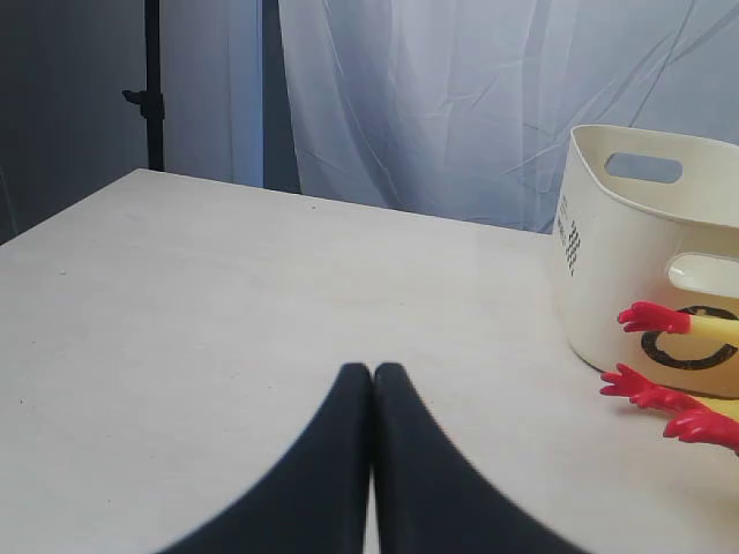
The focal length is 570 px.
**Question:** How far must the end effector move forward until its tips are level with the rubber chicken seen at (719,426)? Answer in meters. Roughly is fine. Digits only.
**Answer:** 0.14

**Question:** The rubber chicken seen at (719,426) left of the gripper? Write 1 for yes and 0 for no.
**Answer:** 0

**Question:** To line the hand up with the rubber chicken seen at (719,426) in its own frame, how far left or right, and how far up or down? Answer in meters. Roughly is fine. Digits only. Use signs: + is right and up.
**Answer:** [0.18, -0.11]

